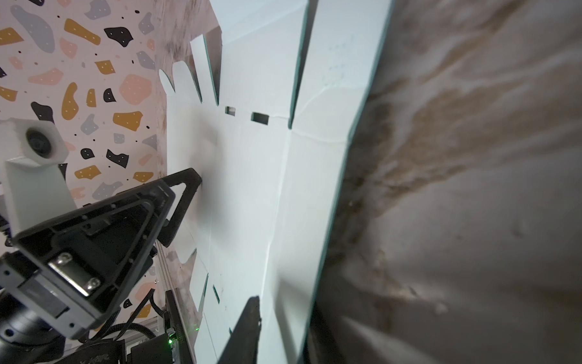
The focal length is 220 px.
Q1. Guess how far the point at [381, 93] is from the lens. Tell me briefly.
A1. The camera is 0.07 m from the point at [381, 93].

Q2. Which object has the greater depth, the point at [347, 290] or the point at [259, 158]? Tell me briefly.
A2. The point at [259, 158], it's more distant.

Q3. Can you tell how much farther the camera is from the point at [258, 284] than from the point at [331, 232]? Tell me briefly.
A3. I'd say 0.04 m.

Q4. Which one is closer up, the point at [93, 261] or the point at [277, 61]? Tell me briefly.
A4. I'd say the point at [277, 61].

Q5. What is the Euclidean distance between the point at [331, 232] and the point at [277, 61]? Tell me briefly.
A5. Roughly 0.08 m in a straight line.

